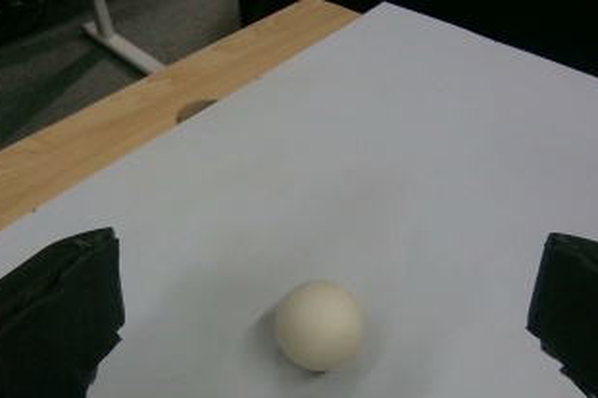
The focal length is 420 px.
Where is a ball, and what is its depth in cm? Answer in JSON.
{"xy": [318, 323], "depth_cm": 17.1}
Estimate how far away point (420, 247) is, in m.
0.241
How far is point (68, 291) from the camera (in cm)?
7.1
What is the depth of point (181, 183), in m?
0.267
